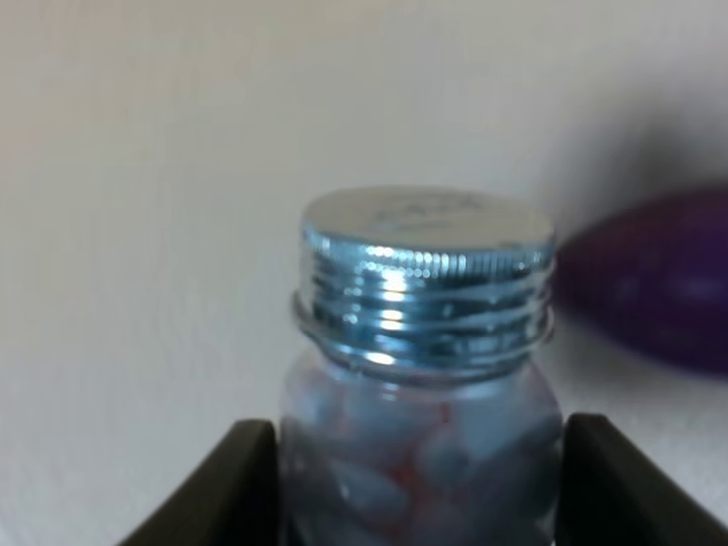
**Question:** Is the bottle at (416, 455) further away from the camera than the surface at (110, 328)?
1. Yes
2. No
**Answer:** 2

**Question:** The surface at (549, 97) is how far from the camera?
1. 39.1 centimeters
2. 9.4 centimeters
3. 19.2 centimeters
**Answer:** 3

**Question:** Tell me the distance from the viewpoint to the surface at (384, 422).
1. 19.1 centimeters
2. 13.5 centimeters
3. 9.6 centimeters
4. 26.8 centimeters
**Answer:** 3

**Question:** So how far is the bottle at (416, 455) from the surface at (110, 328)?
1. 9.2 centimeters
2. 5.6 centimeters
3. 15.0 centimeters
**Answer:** 3

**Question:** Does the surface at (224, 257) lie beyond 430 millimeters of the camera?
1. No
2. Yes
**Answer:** 1

